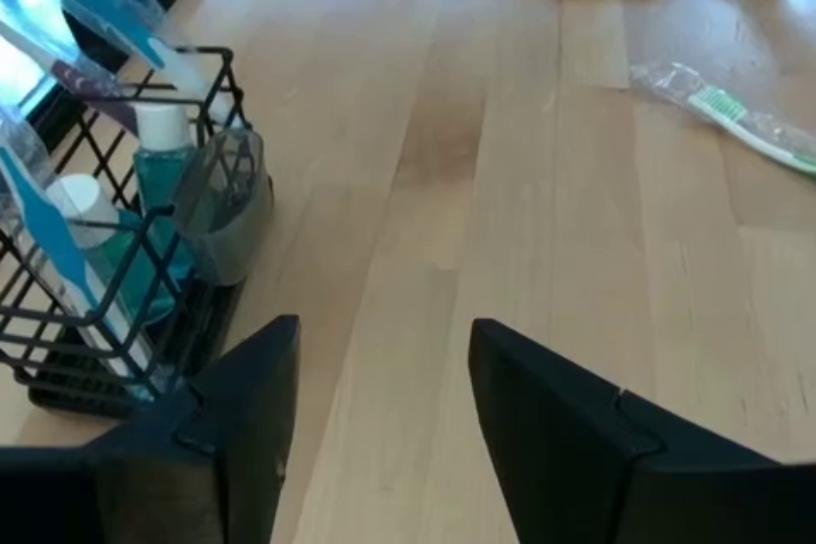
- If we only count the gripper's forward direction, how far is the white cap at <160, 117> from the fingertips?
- Approximately 15.4 centimeters
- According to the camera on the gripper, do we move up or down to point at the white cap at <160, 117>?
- Up
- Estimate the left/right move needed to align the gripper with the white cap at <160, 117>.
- 8.7 centimeters left
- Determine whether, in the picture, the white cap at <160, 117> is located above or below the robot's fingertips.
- Above
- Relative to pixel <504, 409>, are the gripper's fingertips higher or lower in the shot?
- Higher
